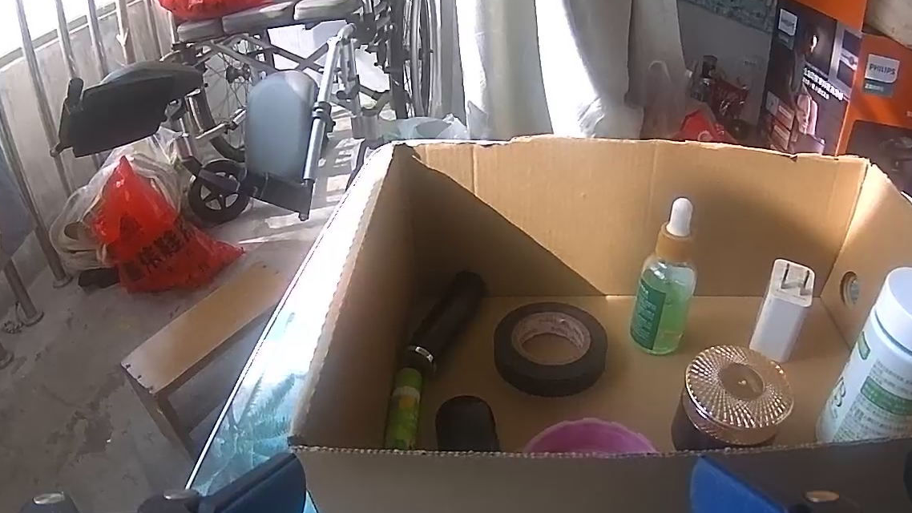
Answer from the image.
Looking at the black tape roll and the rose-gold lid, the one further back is the black tape roll.
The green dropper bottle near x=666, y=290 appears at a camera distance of 33cm.
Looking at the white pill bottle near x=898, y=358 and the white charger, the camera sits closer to the white pill bottle.
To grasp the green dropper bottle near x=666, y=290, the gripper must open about 3cm.
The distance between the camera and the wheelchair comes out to 102cm.
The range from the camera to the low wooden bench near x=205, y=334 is 85cm.
